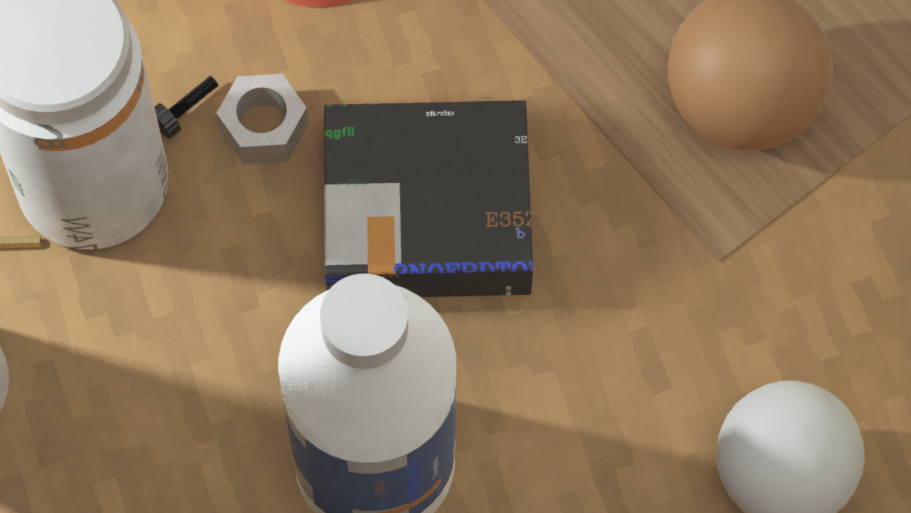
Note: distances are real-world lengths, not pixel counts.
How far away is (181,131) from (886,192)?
29.3 centimetres

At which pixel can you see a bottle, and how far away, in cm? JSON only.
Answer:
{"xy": [370, 400], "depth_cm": 92.6}

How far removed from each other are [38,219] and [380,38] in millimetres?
167

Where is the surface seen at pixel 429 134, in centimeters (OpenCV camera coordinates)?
(-1.1, -4.9, 107.9)

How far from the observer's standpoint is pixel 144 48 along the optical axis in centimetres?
112.4

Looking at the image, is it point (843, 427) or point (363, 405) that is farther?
point (843, 427)

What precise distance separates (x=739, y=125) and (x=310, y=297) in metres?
0.187

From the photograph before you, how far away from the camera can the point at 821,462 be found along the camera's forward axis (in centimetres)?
100.0

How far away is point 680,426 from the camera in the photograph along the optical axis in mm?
1061

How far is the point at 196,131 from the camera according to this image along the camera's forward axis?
3.640ft

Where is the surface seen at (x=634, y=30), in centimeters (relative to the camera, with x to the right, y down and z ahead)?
(7.6, -9.6, 112.7)

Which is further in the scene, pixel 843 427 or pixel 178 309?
pixel 178 309

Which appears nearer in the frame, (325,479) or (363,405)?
(363,405)

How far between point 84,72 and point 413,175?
0.159 metres

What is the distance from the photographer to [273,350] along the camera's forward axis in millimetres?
1073

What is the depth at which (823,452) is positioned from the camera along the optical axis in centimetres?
100.1

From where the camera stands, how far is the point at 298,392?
940mm

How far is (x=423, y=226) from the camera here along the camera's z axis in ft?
3.489

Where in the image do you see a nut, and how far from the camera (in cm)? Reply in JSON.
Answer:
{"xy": [255, 96], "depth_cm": 110.5}
